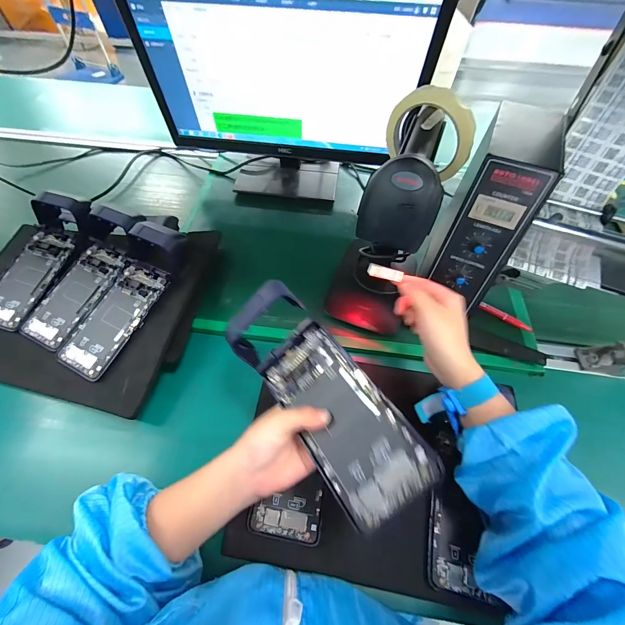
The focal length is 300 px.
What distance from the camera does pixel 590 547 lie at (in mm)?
215

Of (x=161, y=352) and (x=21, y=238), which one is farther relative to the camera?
(x=21, y=238)

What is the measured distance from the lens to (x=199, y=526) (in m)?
0.243

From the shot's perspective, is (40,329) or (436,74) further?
(436,74)

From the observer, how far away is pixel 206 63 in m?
0.469

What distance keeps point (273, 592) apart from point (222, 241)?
18.13 inches

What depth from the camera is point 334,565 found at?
312 millimetres

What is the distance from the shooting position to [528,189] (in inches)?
12.35

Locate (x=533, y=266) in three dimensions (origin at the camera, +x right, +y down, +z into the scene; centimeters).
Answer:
(24.8, -5.0, 34.5)

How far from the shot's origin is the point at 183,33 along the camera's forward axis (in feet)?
1.422

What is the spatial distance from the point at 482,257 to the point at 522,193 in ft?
0.232

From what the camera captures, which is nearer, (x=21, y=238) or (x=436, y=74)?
(x=21, y=238)

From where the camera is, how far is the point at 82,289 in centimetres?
41.9

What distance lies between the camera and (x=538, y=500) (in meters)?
0.234

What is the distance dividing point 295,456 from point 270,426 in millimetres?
40

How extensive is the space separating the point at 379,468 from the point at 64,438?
0.472m

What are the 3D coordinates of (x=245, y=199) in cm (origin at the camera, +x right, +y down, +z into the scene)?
(-14.3, -23.4, 62.5)

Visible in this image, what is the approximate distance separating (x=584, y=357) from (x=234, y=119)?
689 millimetres

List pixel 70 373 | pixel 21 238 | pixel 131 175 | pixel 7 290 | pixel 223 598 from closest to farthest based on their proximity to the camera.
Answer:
pixel 223 598
pixel 70 373
pixel 7 290
pixel 21 238
pixel 131 175

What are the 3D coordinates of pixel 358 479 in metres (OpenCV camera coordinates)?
(0.034, 0.126, 0.216)

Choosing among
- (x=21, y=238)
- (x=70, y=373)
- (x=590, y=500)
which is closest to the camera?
(x=590, y=500)

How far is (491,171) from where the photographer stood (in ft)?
1.034

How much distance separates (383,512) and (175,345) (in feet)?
1.077
